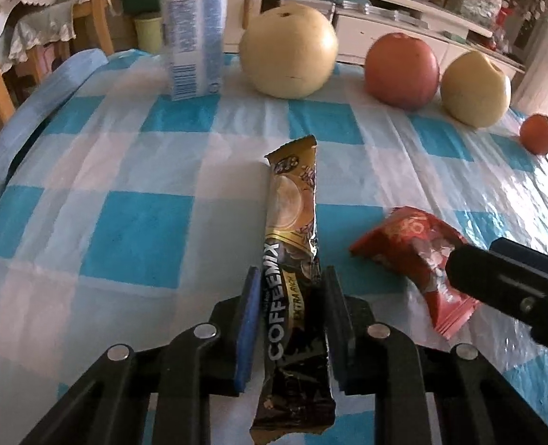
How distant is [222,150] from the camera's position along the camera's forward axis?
0.183 meters

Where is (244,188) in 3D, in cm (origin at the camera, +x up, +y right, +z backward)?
(2.0, -1.7, -16.7)

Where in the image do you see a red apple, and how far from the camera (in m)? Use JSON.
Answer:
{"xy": [402, 70], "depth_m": 0.205}

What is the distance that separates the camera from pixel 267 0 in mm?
915

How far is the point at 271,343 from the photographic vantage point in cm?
10.2

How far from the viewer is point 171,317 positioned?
0.394 ft

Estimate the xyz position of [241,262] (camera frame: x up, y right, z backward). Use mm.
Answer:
(-19, -16, -140)

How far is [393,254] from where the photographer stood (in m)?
0.129

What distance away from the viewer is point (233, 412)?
0.324 ft

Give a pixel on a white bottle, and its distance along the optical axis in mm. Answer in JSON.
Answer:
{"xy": [194, 15], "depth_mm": 159}

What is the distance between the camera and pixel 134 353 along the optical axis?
0.072m

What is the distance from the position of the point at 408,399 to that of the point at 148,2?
1.409m

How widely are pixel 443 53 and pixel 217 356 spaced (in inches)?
58.69

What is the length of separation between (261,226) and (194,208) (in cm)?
3.8

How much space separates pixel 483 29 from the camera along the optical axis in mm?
894

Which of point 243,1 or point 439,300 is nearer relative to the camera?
point 439,300

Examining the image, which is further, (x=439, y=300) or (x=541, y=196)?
(x=541, y=196)

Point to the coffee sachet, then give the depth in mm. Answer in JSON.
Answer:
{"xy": [292, 272], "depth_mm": 120}

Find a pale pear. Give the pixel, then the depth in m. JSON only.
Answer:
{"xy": [290, 51], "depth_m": 0.184}

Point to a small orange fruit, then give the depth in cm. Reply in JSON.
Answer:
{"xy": [537, 134], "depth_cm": 22.0}

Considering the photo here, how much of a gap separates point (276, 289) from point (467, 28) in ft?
5.065

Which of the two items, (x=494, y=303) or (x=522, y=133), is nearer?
(x=494, y=303)
